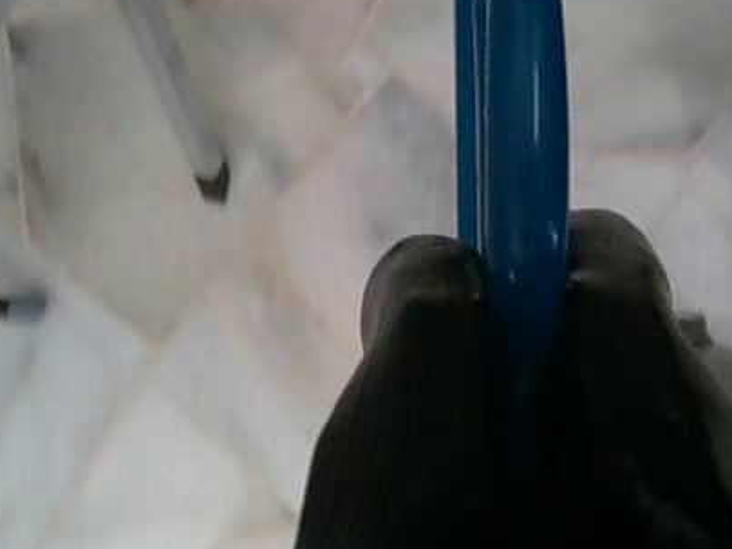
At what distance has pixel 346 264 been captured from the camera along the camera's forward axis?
667mm

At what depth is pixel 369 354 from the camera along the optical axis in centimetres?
7.0

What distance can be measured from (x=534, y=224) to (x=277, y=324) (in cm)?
62.2

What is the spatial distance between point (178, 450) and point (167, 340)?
10.3 centimetres

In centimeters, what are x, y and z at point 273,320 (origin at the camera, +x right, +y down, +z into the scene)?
(-8.1, 4.1, 68.7)

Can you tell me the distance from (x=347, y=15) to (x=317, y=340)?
0.968ft

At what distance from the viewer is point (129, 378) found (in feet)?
2.388

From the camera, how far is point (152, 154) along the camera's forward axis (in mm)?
707

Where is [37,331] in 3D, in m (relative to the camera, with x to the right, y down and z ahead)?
(-0.311, 0.053, 0.750)

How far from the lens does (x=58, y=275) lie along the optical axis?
0.741 metres

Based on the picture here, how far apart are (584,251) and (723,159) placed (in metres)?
0.582

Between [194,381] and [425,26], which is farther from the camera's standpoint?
[194,381]

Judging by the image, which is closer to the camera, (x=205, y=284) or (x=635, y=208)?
(x=635, y=208)

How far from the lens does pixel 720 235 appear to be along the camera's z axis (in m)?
0.586

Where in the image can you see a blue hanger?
[521,58]

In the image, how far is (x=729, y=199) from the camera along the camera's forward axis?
58.3cm

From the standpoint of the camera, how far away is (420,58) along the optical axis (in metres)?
0.641

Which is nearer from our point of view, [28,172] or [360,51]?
[360,51]
